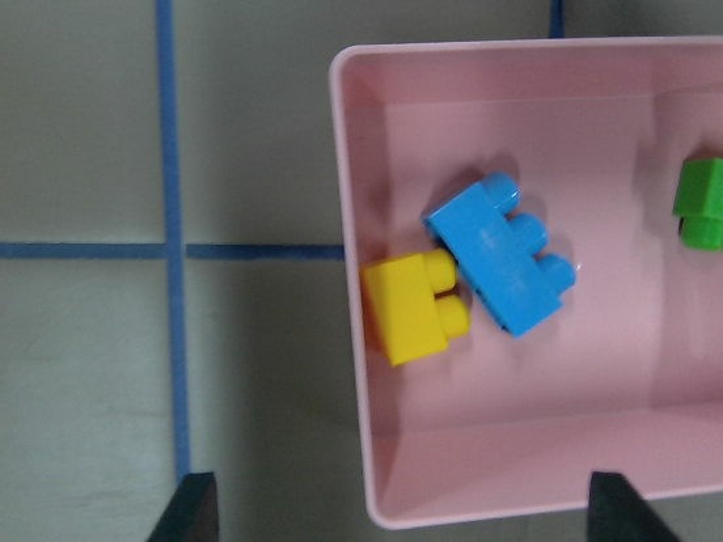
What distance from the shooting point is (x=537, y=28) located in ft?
1.308

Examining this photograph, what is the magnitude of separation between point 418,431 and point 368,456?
112 millimetres

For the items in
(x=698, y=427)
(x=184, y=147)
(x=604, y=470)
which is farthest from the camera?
(x=698, y=427)

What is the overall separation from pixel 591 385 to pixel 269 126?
28.2 centimetres

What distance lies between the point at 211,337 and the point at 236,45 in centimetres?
18.6

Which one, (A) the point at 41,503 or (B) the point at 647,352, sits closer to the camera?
(A) the point at 41,503

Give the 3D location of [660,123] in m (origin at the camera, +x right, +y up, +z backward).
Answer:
(0.203, 0.100, -0.412)

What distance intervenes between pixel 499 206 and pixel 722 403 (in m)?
0.230

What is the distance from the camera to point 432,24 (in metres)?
0.391

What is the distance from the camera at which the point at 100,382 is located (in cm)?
39.0

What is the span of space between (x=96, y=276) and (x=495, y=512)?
10.82 inches

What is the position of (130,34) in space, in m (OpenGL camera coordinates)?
(-0.142, 0.145, -0.371)

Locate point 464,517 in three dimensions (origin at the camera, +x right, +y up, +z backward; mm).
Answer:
(54, -129, -318)

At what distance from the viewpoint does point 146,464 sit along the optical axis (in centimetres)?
39.8

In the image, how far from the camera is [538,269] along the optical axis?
1.239ft

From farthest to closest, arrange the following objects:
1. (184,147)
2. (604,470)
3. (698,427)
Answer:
1. (698,427)
2. (184,147)
3. (604,470)

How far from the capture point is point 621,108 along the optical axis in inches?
16.06

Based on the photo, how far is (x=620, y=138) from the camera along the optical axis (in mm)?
410

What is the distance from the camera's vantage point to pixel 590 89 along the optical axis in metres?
0.386

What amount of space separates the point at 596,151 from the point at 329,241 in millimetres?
190

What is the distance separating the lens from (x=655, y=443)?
0.387 metres

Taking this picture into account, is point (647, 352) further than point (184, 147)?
Yes

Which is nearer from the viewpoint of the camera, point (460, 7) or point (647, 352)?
point (460, 7)
